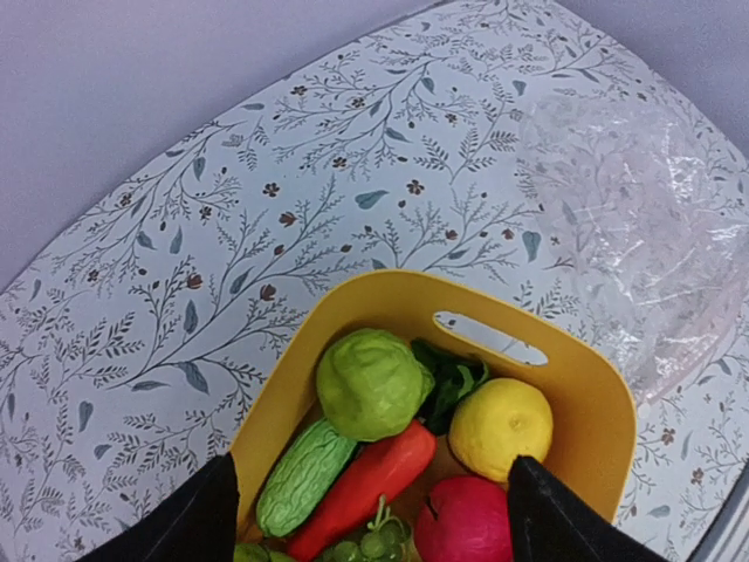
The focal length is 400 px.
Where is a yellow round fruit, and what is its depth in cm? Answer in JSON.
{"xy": [503, 422], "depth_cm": 23.4}
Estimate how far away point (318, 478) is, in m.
0.25
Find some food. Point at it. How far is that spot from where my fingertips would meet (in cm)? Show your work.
Where the fingertips would meet: at (372, 478), depth ≈ 9.4 cm
Food: at (372, 383), depth ≈ 22.5 cm
Forward = object depth − fingertip depth = 22.5 − 9.4 = 13.1 cm
Right of the fingertips ≈ 0.0 cm
Down from the fingertips ≈ 1.0 cm
Total distance = √(forward² + right² + down²) = √(13.1² + 0.0² + 1.0²) = 13.1 cm
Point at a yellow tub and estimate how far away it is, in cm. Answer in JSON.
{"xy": [589, 397], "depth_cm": 22.4}
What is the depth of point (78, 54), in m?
0.26
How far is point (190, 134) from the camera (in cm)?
42.6
